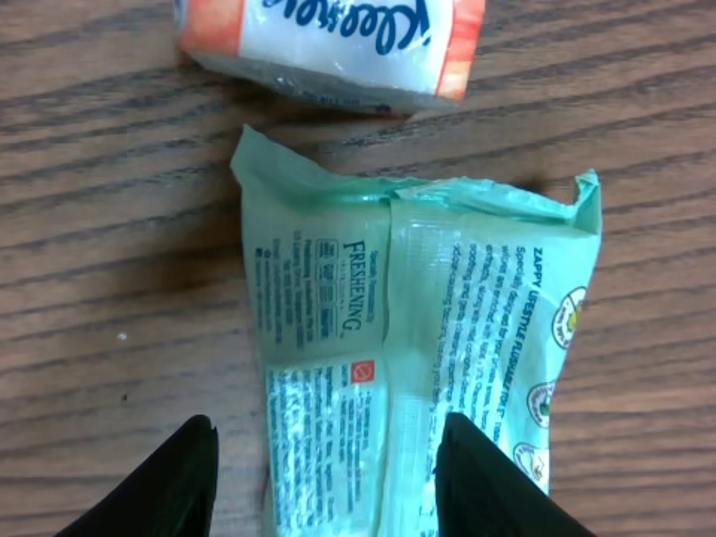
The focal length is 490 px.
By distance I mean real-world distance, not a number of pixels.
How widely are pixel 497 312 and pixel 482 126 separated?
0.047 metres

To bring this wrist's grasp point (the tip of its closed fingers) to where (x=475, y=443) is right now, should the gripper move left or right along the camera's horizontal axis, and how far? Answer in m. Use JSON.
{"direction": "right", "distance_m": 0.027}

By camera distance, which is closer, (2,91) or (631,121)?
(2,91)

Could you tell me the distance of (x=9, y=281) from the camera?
0.107 meters

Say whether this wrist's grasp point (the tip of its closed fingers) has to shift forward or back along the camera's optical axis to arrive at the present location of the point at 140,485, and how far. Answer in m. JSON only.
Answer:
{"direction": "back", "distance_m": 0.030}

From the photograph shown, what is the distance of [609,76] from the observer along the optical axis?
4.76 inches

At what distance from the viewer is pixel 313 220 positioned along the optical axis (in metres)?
0.091

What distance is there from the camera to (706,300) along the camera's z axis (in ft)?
0.465

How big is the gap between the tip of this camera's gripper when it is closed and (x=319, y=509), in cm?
2.7

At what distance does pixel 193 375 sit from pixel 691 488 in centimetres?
15.6

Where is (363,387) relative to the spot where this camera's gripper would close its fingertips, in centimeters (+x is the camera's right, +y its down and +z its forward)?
(1.0, -0.9, 1.0)

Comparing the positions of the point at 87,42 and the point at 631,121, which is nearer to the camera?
the point at 87,42

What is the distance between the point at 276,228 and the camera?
0.091 m

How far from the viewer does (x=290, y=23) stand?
0.266 feet

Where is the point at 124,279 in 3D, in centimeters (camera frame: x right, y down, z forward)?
(-5.6, 0.3, 11.2)

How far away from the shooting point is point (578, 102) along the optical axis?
0.121m

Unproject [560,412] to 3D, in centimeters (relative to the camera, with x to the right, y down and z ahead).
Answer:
(5.7, 4.1, 14.3)

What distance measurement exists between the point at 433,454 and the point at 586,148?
0.087 meters

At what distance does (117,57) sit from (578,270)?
10.5 cm

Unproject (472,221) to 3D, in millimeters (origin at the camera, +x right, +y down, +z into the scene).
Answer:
(21, -9, 93)

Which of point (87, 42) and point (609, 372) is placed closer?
point (87, 42)

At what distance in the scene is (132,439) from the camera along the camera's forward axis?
0.122 meters

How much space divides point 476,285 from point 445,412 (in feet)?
0.102

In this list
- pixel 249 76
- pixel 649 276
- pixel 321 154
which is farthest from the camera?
pixel 649 276

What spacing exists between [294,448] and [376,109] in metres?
0.077

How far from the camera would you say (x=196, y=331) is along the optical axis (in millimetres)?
118

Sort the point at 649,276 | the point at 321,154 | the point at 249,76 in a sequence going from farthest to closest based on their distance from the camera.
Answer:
the point at 649,276, the point at 321,154, the point at 249,76
